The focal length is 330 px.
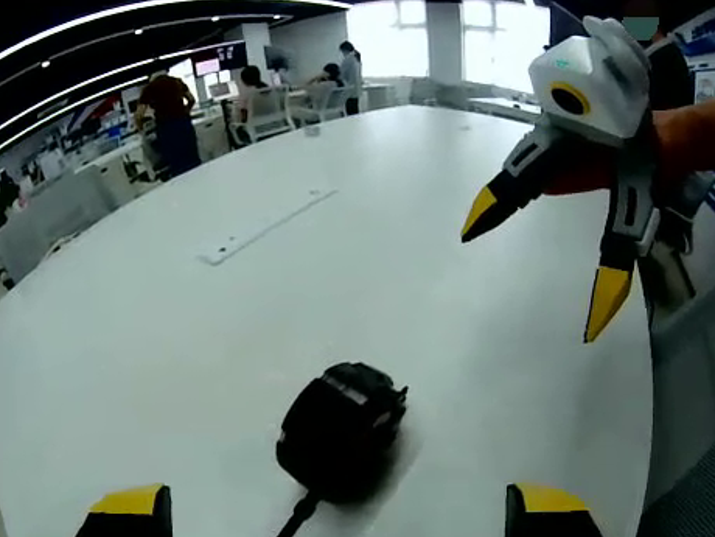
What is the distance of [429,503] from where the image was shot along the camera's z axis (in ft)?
0.592

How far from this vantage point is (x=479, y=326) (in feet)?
1.056

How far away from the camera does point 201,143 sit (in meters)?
3.078

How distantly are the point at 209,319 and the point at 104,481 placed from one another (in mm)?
216

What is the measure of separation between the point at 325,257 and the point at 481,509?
34.6cm

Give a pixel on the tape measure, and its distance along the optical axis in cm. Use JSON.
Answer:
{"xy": [339, 430], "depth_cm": 15.6}

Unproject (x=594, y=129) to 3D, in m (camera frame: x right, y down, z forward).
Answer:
(0.151, -0.099, 0.160)

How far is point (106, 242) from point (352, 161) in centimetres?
62.5

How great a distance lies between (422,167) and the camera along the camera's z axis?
759 mm

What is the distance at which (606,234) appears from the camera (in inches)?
6.53

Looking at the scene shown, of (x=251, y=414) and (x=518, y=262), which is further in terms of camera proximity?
(x=518, y=262)

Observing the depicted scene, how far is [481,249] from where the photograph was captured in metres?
0.445

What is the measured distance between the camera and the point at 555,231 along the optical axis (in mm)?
502

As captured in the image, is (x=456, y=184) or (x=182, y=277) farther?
(x=456, y=184)

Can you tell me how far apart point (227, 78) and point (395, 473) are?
421.8 cm

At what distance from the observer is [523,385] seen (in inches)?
10.13

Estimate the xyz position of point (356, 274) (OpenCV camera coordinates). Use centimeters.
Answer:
(-0.1, 0.8, 40.3)
